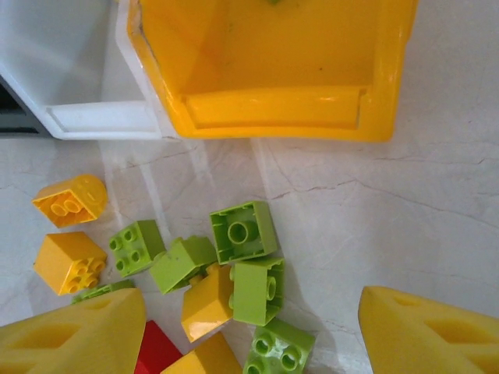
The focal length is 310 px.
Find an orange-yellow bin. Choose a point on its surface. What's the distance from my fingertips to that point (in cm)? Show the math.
Where the fingertips would meet: at (250, 303), depth: about 9.3 cm
Orange-yellow bin: at (238, 68), depth: about 20.5 cm
Ahead = object depth - fingertip depth = 20.5 - 9.3 = 11.2 cm
Right of the fingertips: about -0.7 cm
Down from the fingertips: about -11.5 cm
Distance = sqrt(ahead^2 + right^2 + down^2) = sqrt(11.2^2 + (-0.7)^2 + (-11.5)^2) = 16.1 cm
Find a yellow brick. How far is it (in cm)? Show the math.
Location: (70, 262)
Opposite edges: (45, 237), (93, 286)
Apparent span = sqrt((93 - 45)^2 + (286 - 237)^2) = 69 px
True span: about 5.4 cm
Depth = focal length * true span / apparent span = 310 * 5.4 / 69 = 24.3 cm
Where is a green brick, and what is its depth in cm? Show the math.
Location: (243, 227)
Opposite edges: (215, 237), (273, 225)
Apparent span = sqrt((273 - 215)^2 + (237 - 225)^2) = 59 px
True span: about 3.6 cm
Depth = focal length * true span / apparent span = 310 * 3.6 / 59 = 18.9 cm
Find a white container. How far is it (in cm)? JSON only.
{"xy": [63, 62], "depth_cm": 23.0}
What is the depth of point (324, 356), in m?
0.177
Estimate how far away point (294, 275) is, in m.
0.187
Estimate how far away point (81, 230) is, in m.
0.268
